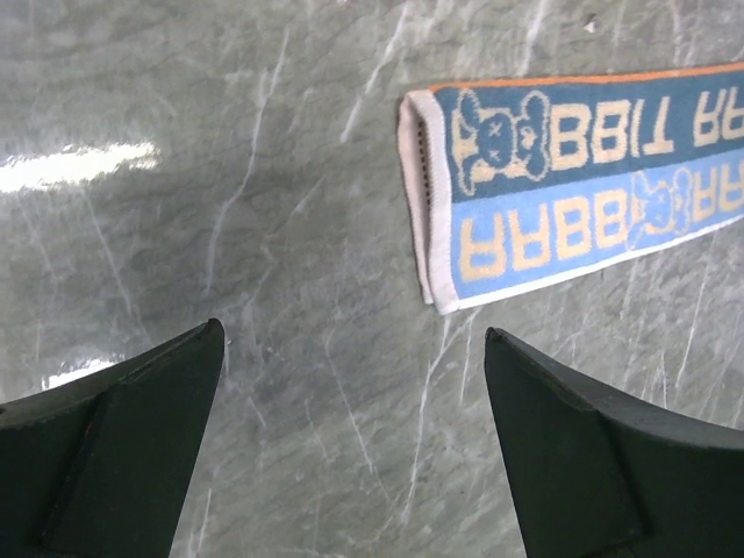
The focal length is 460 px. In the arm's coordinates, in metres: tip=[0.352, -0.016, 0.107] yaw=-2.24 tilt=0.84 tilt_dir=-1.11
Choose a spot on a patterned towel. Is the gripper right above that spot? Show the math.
Patterned towel: pixel (543, 180)
Going straight down, the gripper lands at: (278, 291)
Gap right in the picture ≈ 0.170 m
Gap up in the picture ≈ 0.063 m
Picture right, in the arm's axes = (cos(yaw), sin(yaw)) = (cos(-2.24), sin(-2.24)) = (-0.620, -0.784)
Picture up, in the arm's axes = (-sin(yaw), cos(yaw)) = (0.784, -0.620)
Move = gap right * picture right + gap up * picture up = 0.170 * (-0.620, -0.784) + 0.063 * (0.784, -0.620) = (-0.056, -0.172) m
Goal = tip + move = (0.352, -0.016) + (-0.056, -0.172) = (0.296, -0.188) m
Distance to move = sqrt((-0.056)^2 + (-0.172)^2) = 0.181 m
Lined up (within 0.02 m)? 0.181 >= 0.02, so no
